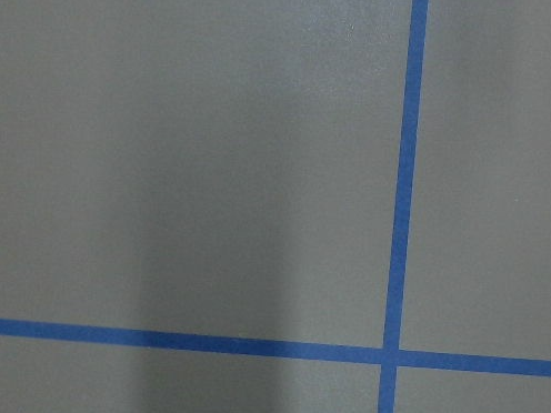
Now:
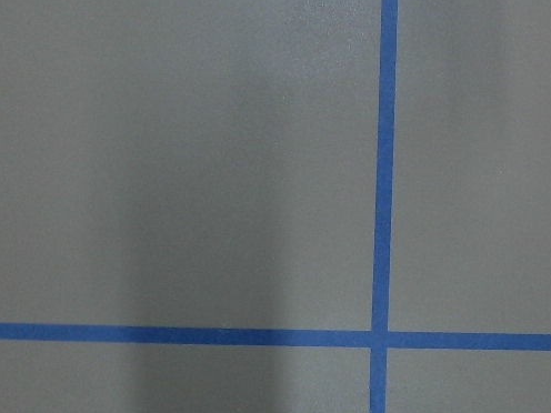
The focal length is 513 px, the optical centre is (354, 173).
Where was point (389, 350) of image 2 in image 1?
[399, 368]
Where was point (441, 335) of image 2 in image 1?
[450, 356]
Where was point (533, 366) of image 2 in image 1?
[539, 392]
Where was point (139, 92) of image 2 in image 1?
[169, 102]
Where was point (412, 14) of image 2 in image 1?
[439, 42]
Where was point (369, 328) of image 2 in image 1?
[380, 345]
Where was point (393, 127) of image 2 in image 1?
[415, 149]
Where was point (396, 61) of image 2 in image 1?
[420, 86]
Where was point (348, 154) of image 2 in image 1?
[369, 174]
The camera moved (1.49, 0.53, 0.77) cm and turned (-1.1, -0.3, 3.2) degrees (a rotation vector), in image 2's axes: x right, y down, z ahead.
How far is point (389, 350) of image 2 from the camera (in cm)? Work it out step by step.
Match in image 1: (399, 368)
Lens distortion: small
Without the rotation = (399, 368) rotated by (1.1, 0.3, -3.2) degrees = (412, 354)
Disparity in x = 412 − 389 = 23 px
Pixels from centre = 412 − 354 = 58 px
Depth = (focal length × move right − pixels from centre × move ahead) ÷ disparity = (513 × 1.49 − 58 × 0.77) ÷ 23 = (764.37 − 44.66) ÷ 23 = 719.71 ÷ 23 = 31.3 cm
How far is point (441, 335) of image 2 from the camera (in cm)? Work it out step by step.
Match in image 1: (450, 356)
Lens distortion: small
Without the rotation = (450, 356) rotated by (1.1, 0.3, -3.2) degrees = (462, 339)
Disparity in x = 462 − 441 = 21 px
Pixels from centre = 462 − 354 = 108 px
Depth = (focal length × move right − pixels from centre × move ahead) ÷ disparity = (513 × 1.49 − 108 × 0.77) ÷ 21 = (764.37 − 83.16) ÷ 21 = 681.21 ÷ 21 = 32.4 cm
